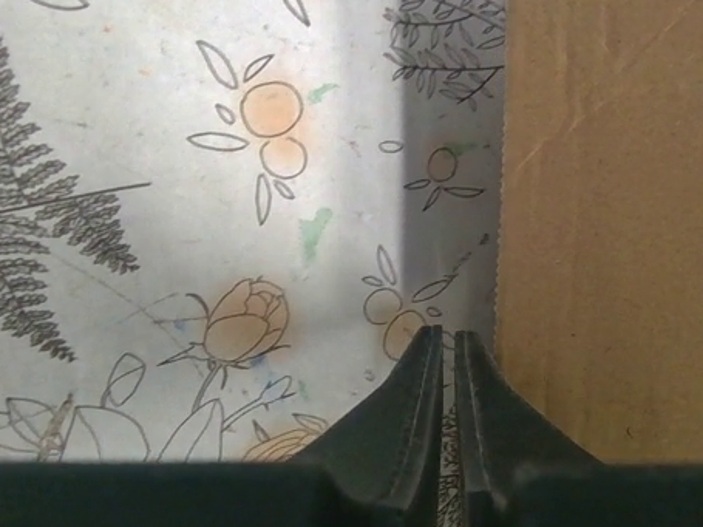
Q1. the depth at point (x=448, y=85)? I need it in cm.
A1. 15.6 cm or so.

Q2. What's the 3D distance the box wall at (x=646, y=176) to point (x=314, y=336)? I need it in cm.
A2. Just about 7.9 cm.

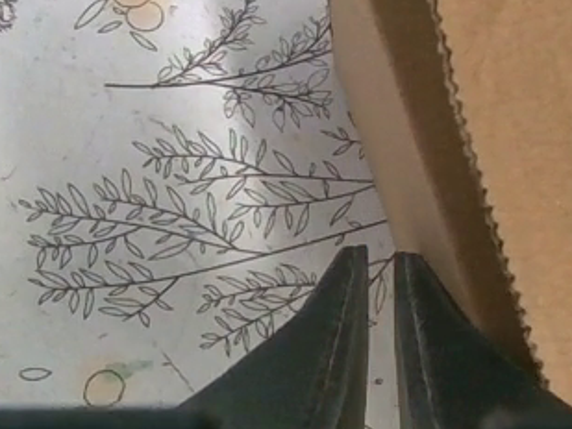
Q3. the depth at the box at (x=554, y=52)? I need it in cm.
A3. 9.2 cm or so.

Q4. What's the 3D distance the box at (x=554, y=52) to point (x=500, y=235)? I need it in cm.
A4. Just about 2.4 cm.

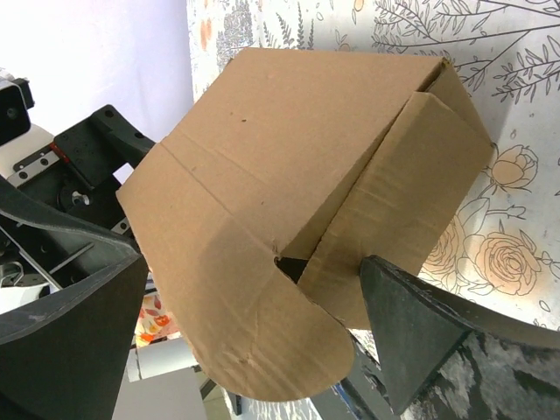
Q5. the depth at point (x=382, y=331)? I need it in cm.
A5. 12.5 cm or so.

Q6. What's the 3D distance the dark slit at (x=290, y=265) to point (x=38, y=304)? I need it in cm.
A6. Just about 7.8 cm.

